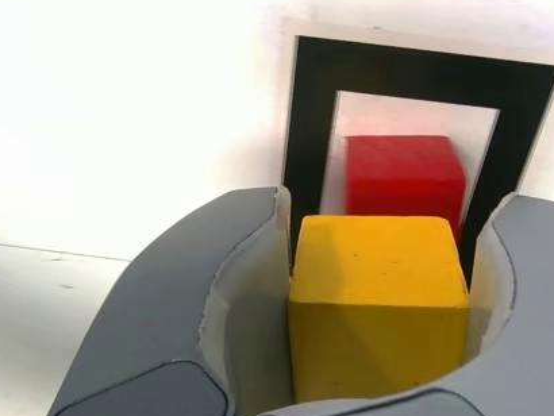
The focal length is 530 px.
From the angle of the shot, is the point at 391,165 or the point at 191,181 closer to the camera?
the point at 391,165

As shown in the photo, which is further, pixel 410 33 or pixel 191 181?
pixel 191 181

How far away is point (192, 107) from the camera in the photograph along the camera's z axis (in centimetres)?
21.1

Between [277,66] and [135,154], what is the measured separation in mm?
70

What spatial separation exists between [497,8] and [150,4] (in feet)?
0.400

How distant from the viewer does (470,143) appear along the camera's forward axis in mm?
208

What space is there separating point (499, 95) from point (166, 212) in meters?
0.144

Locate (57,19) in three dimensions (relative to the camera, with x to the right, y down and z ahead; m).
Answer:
(-0.081, -0.069, 0.199)

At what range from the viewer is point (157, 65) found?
0.204 m

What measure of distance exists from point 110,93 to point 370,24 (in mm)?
103

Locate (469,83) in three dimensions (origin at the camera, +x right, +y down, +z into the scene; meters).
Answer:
(0.071, -0.046, 0.197)

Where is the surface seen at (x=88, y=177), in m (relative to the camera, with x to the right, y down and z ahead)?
(-0.082, -0.013, 0.231)

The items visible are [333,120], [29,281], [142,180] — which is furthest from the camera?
[29,281]

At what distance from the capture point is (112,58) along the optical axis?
205 mm

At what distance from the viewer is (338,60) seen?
19.8cm

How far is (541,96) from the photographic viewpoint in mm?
197

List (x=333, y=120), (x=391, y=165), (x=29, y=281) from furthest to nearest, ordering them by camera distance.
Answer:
(x=29, y=281) > (x=333, y=120) > (x=391, y=165)

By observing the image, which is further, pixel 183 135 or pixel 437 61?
pixel 183 135

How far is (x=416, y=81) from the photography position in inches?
7.83

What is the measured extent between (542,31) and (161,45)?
0.137 meters

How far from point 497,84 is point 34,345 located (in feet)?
0.859

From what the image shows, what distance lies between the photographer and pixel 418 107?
20.3 centimetres

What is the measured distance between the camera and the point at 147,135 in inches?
8.61
